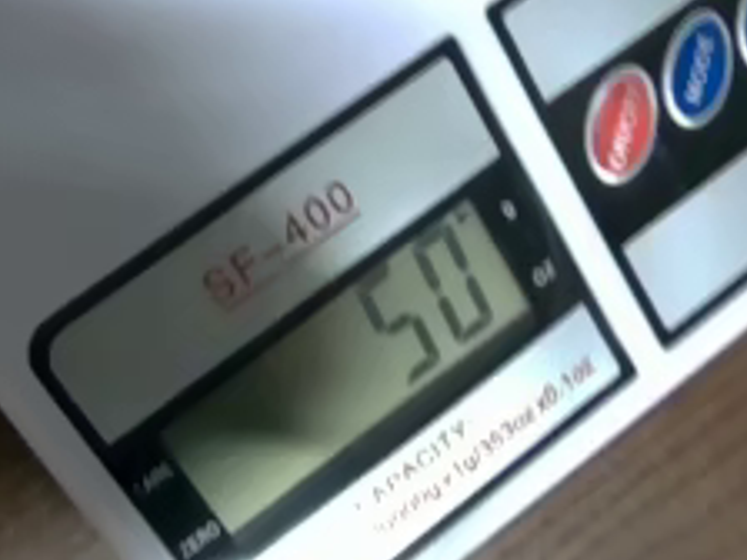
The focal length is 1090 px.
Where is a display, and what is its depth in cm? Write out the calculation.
Position in the image: (431, 301)
Edge pixels: (192, 478), (500, 256)
Size in pixels = sqrt((500 - 192)^2 + (478 - 256)^2) = 380 px
Real size ≈ 5.1 cm
Distance from the camera = focal length * real size / size in pixels = 1090 * 5.1 / 380 = 14.6 cm
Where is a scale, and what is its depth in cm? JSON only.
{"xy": [358, 91], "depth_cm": 13.7}
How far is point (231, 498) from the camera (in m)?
0.14
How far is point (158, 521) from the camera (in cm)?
13.7
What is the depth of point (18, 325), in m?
0.13
